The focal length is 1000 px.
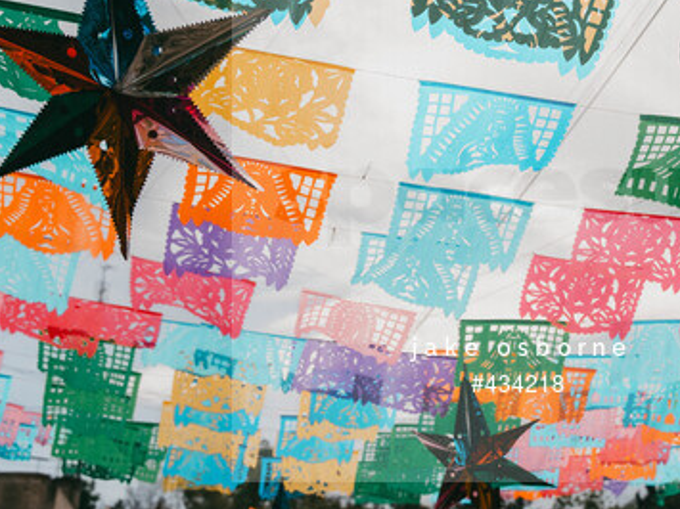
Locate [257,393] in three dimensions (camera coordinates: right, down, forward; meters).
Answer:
(-0.66, 1.18, 8.90)

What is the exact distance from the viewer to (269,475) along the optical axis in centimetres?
1080

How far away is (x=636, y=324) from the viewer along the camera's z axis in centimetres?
766

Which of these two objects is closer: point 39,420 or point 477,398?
point 477,398

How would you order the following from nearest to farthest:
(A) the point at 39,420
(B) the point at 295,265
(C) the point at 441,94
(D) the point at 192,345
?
(C) the point at 441,94 < (B) the point at 295,265 < (D) the point at 192,345 < (A) the point at 39,420

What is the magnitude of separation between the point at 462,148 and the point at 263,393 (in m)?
4.41

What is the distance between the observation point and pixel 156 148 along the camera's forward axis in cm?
439

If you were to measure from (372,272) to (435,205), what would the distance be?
28.5 inches

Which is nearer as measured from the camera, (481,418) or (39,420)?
(481,418)

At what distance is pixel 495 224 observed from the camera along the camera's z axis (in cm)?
610

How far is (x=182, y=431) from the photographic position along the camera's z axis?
9575 mm

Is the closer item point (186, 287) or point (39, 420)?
point (186, 287)

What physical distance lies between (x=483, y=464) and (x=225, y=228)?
3472 millimetres

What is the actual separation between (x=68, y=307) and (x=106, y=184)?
12.9 feet

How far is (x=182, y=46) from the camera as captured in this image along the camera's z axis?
3929mm

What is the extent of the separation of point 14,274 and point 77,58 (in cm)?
351

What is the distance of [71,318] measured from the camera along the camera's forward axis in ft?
26.7

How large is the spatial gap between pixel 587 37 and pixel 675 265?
2.64 metres

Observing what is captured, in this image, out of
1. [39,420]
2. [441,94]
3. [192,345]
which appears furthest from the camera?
[39,420]

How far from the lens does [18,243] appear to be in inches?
276

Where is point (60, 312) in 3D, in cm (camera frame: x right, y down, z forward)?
(-205, 42, 808)

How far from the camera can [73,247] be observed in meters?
6.50

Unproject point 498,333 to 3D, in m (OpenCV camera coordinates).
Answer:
(1.28, 0.64, 7.94)
